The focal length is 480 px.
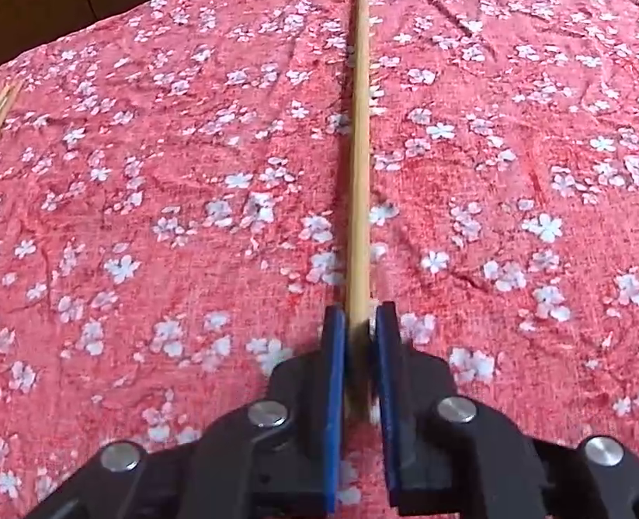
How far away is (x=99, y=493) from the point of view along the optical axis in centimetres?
6.3

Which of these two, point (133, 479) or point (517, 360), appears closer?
point (133, 479)

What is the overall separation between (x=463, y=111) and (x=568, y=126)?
0.143 ft

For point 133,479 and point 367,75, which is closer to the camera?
point 133,479

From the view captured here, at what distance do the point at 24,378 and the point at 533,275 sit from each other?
0.165 metres

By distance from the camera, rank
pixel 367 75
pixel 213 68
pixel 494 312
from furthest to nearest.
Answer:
pixel 213 68, pixel 367 75, pixel 494 312

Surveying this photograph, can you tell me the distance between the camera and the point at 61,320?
145 millimetres

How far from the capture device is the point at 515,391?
0.114 metres

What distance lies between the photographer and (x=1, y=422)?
0.126 m

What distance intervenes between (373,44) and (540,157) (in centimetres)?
10.0

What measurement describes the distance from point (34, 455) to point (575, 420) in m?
0.154

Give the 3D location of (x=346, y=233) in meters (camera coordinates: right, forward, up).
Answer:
(0.008, 0.149, 0.008)

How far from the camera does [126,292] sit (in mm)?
148

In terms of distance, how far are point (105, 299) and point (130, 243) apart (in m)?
0.023

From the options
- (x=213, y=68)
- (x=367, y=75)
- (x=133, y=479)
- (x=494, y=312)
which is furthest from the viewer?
(x=213, y=68)

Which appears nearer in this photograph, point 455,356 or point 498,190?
point 455,356

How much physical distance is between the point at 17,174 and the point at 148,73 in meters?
0.084

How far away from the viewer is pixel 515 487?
0.201ft

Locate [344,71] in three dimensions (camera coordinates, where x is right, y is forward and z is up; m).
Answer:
(0.010, 0.199, 0.082)

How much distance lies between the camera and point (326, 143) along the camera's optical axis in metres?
0.174

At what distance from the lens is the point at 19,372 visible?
0.135 metres

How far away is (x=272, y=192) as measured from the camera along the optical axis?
0.163 metres

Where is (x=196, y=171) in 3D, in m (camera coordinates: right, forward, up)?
(-0.047, 0.175, 0.033)
